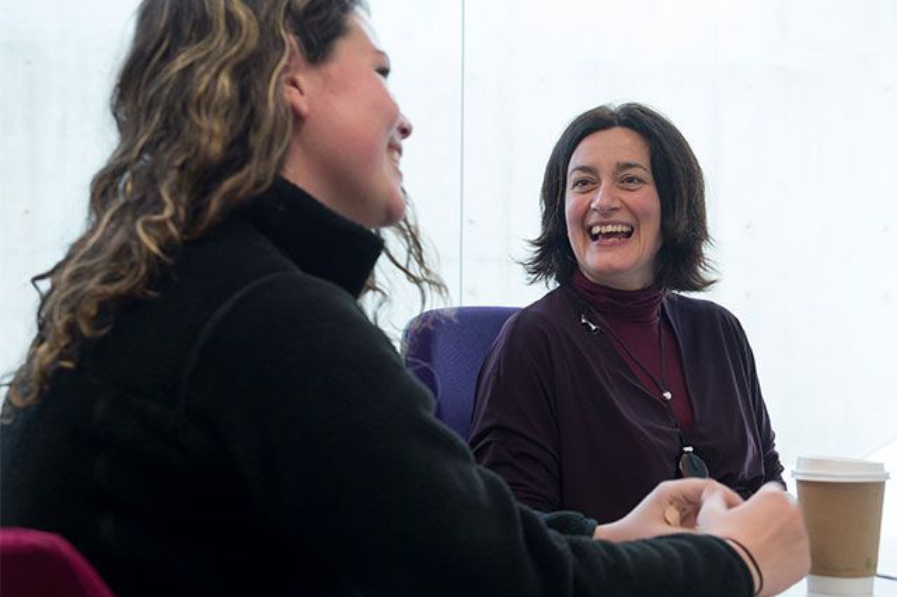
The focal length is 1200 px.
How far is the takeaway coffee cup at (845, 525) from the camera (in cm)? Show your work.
Edges: (839, 457), (839, 595)
Real span ≈ 13.9 cm
Span in the image = 595 - 457 = 138 px
Distance from the camera = focal length · real span / span in the image = 1200 · 13.9 / 138 = 120.9 cm
